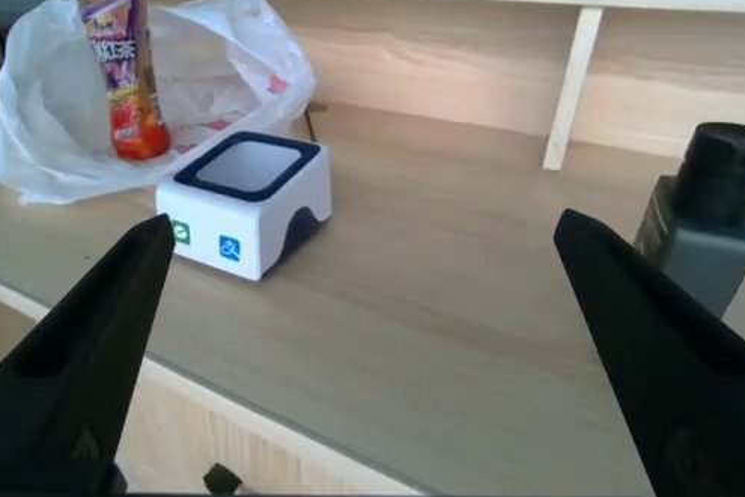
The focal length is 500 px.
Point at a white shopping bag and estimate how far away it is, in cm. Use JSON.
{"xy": [41, 158], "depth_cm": 48.8}
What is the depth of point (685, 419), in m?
0.08
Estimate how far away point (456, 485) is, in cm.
23.6
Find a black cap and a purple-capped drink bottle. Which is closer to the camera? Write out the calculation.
Black cap: at (729, 161), depth ≈ 21.6 cm
Purple-capped drink bottle: at (116, 68), depth ≈ 51.4 cm
Compare the depths: 21.6 < 51.4
Closer: black cap
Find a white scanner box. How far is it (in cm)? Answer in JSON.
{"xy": [247, 204], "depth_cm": 34.3}
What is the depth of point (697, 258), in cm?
22.6
